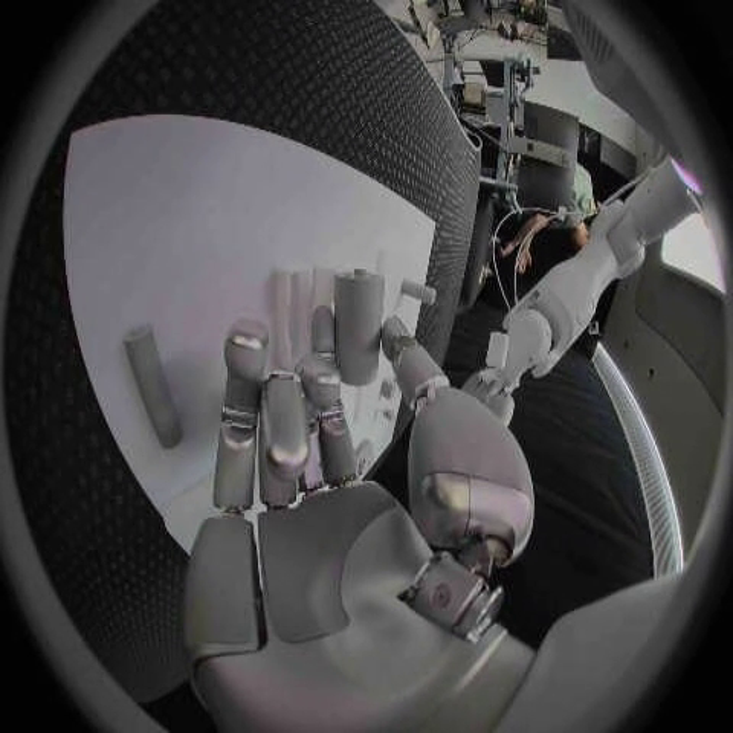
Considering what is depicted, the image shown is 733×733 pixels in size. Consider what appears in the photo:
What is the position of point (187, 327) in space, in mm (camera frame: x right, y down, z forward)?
(-87, -15, 81)

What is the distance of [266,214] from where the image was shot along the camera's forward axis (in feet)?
0.313

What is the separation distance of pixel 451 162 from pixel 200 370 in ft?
1.332

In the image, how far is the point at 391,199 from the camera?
0.570ft

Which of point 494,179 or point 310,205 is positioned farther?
point 494,179

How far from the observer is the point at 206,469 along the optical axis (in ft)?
0.359

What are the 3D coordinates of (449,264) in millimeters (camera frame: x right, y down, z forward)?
(202, -182, 418)

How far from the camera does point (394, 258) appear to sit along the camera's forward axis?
21.2 cm

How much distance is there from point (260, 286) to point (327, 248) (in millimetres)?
54

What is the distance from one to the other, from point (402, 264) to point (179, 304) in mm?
221

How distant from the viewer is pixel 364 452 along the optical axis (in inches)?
12.38

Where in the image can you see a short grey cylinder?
(358, 324)

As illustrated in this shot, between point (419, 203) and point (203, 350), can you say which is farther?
point (419, 203)

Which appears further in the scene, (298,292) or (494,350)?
(494,350)

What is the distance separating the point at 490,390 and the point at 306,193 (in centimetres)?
36.2

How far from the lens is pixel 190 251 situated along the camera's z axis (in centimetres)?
7.1

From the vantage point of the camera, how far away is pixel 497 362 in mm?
282

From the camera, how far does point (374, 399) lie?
0.950ft
